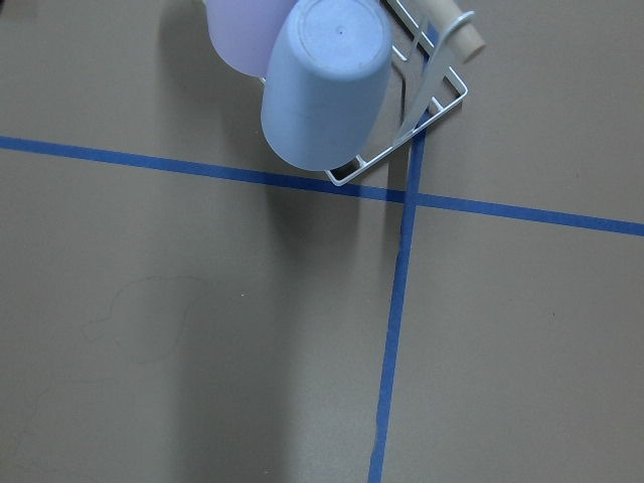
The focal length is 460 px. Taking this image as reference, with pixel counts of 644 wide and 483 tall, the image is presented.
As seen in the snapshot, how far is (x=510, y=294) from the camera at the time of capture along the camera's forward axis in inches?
14.70

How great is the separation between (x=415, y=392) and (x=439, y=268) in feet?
0.332

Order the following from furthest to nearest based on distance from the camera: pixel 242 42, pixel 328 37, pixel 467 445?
pixel 467 445 → pixel 242 42 → pixel 328 37

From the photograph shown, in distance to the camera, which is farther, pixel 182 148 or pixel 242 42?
pixel 182 148

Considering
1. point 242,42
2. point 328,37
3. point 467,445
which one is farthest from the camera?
point 467,445

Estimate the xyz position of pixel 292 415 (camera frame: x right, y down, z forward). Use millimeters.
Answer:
(-24, 139, 368)

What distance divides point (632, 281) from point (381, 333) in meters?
0.207

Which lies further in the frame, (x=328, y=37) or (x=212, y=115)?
(x=212, y=115)

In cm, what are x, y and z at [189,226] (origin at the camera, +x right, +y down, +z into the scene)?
(-10.9, -1.1, 38.2)

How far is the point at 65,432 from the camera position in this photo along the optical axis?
0.369 m

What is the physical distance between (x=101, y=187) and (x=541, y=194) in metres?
0.363

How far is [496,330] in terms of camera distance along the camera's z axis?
371 millimetres

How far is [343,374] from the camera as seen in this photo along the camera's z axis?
370 millimetres

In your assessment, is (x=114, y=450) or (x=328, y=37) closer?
(x=328, y=37)

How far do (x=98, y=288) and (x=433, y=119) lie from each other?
305 millimetres

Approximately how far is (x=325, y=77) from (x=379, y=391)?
0.818ft

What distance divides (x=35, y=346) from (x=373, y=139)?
1.061 feet

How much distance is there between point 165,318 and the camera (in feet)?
1.232

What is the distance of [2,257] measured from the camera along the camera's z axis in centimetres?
38.1

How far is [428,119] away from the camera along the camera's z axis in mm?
383

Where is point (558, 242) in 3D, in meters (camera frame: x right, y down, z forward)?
(0.192, 0.002, 0.376)

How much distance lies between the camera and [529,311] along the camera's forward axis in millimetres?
372

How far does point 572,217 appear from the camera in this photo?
0.378 metres
